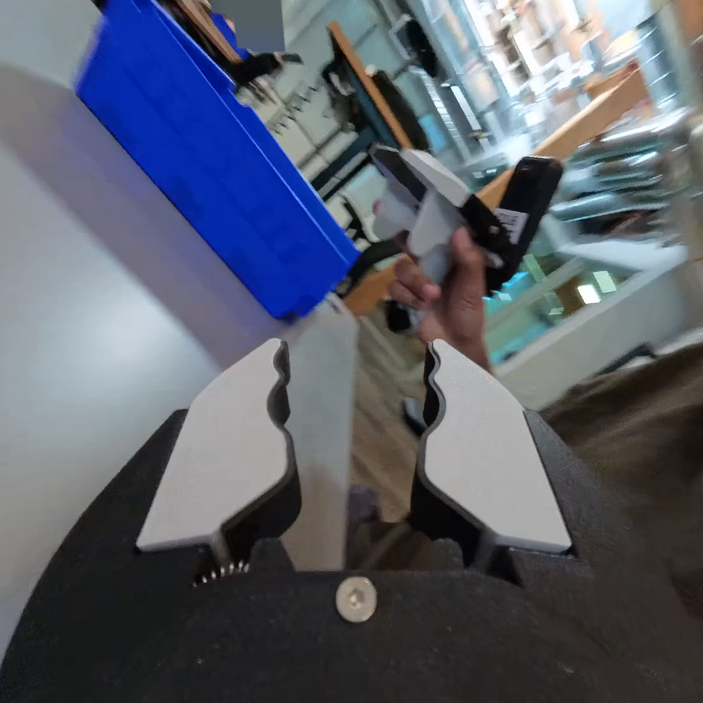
does the spot at 41,606 sit closer to the lens than the table at 65,312 does
yep

Is the blue bin at 202,158 or the spot at 643,489 the nearer one?
spot at 643,489

How far is the blue bin at 202,158 located from the table at 65,312? Report lengths in millimeters. Leave out the unit.
220

So how far away from us is the spot at 285,95 in this picture? Report lengths in millimeters. Leave out the unit.
4951

